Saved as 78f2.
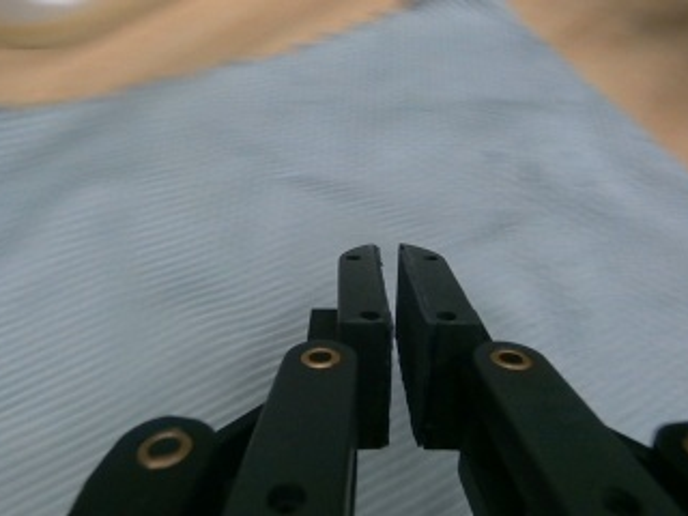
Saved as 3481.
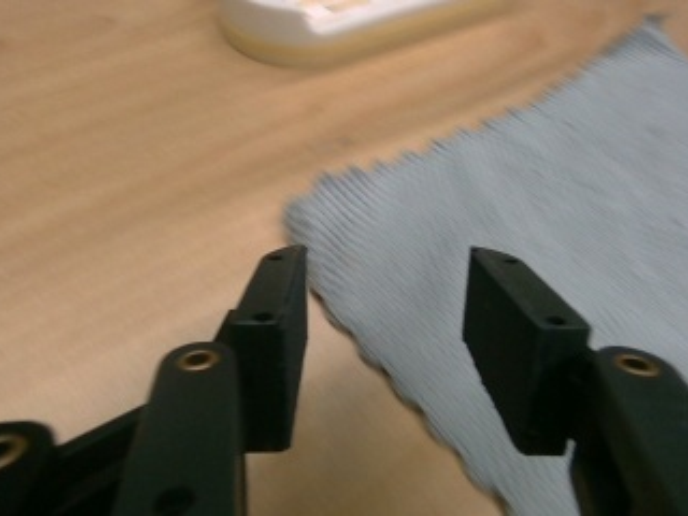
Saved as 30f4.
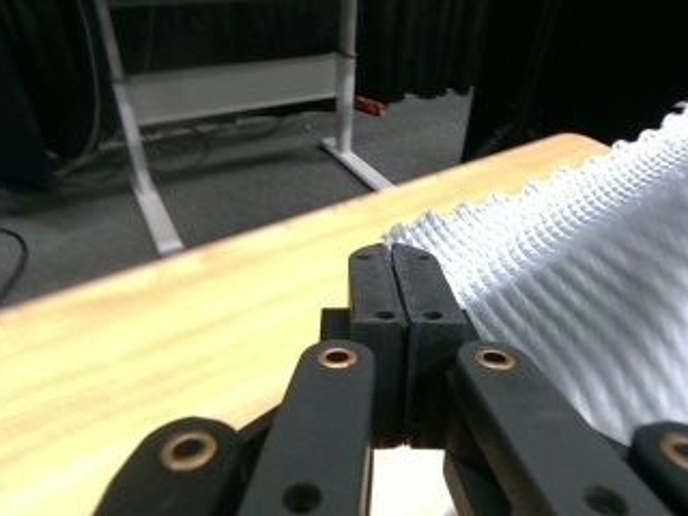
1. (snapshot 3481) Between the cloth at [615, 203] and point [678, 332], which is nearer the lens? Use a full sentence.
Comparing how far point [678, 332] and the cloth at [615, 203] are from the camera, the nearer is point [678, 332].
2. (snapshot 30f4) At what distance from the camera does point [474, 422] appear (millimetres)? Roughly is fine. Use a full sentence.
The distance from the camera to point [474, 422] is 65 millimetres.
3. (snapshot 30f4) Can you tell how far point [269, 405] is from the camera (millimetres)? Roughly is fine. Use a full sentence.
The scene depth at point [269, 405] is 259 millimetres.
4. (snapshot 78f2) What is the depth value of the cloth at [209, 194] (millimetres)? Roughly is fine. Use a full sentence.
Relative to the camera, the cloth at [209, 194] sits at a depth of 149 millimetres.
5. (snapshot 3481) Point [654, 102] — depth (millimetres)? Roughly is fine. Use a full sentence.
Judging by eye, point [654, 102] is 213 millimetres from the camera.
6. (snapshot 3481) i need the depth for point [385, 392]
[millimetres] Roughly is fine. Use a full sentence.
The distance from the camera to point [385, 392] is 125 millimetres.
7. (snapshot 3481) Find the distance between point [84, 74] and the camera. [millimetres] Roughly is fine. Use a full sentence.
The estimated depth of point [84, 74] from the camera is 182 millimetres.
